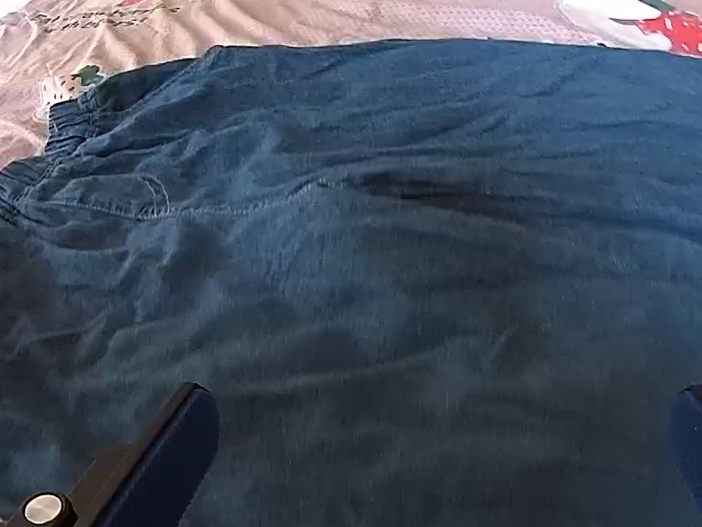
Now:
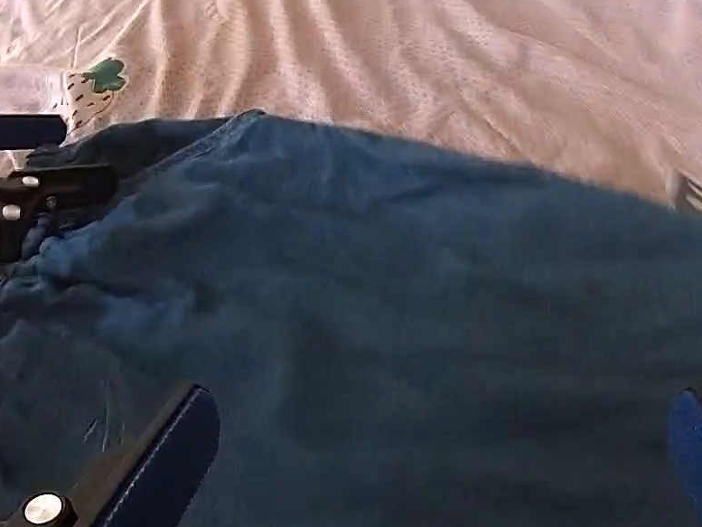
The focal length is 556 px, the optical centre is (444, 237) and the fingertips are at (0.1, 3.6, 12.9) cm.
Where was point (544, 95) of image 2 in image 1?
[396, 23]
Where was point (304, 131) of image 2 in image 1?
[253, 51]
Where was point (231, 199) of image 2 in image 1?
[218, 84]
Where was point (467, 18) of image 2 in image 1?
[335, 1]
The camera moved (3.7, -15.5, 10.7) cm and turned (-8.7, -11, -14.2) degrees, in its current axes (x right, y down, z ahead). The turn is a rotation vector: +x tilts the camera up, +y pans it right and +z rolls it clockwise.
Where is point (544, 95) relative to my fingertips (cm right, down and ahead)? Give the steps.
Same point in image 1: (396, 23)
Lens distortion: too large to triangulate
Depth by eye ≈ 27.8 cm
Right of the camera ≈ 5.2 cm
Down from the camera ≈ -7.4 cm
From the fingertips = (right, down, depth) - fingertips = (5.2, -7.4, 27.8) - (0.1, 3.6, 12.9) = (5.1, -11.0, 14.9) cm
If I closed now, would that point be between the fingertips? no
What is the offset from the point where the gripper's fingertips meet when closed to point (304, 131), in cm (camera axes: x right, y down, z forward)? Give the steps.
Same point in image 1: (253, 51)
Lens distortion: too large to triangulate
Depth by eye ≈ 23.1 cm
Right of the camera ≈ -6.1 cm
Down from the camera ≈ -4.6 cm
From the fingertips = (right, down, depth) - fingertips = (-6.1, -4.6, 23.1) - (0.1, 3.6, 12.9) = (-6.2, -8.2, 10.2) cm
If I closed now, would that point be between the fingertips? no
